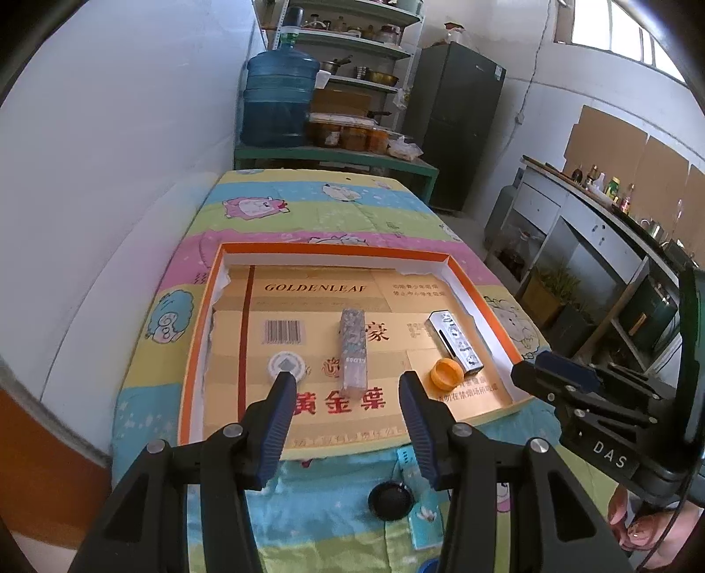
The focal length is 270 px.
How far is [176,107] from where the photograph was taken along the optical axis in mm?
234

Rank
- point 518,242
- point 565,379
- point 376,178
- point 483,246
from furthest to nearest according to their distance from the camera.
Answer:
point 483,246, point 518,242, point 376,178, point 565,379

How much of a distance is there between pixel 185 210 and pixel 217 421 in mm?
353

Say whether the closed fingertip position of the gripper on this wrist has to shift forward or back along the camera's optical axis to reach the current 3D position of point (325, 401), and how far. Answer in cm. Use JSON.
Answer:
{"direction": "forward", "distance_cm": 7.1}

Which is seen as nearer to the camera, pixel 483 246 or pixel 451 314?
pixel 451 314

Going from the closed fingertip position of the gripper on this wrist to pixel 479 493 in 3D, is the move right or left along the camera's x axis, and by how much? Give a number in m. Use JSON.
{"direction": "right", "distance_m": 0.032}

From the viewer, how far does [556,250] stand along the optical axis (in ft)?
3.63

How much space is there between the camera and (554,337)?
106.3 centimetres

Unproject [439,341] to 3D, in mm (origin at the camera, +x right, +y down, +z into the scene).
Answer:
(93, 35, 268)

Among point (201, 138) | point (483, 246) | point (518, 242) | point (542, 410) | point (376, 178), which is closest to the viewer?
point (542, 410)

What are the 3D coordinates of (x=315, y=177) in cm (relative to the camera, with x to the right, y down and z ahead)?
(-8.3, -32.4, 61.3)

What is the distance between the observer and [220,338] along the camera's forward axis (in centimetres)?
21.6

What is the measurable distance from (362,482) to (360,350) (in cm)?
10.4

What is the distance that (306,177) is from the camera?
60.8 cm

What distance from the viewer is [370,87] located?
156.1cm

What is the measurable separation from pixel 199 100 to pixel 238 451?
1.723 ft

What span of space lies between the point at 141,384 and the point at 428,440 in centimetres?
22.2

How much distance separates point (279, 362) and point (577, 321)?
1321 millimetres

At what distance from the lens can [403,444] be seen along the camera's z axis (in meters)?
0.18

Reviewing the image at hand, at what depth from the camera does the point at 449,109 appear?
1.49 m

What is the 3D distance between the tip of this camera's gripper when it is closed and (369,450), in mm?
76

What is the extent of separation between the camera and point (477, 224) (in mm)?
2129

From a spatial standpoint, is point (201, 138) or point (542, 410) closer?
point (542, 410)

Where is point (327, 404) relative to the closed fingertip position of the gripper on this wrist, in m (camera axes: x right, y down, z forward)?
(-0.016, 0.040, 0.070)

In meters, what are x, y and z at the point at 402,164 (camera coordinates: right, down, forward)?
(0.212, -0.565, 0.947)

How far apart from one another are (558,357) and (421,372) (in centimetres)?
12.4

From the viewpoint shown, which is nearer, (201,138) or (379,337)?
(379,337)
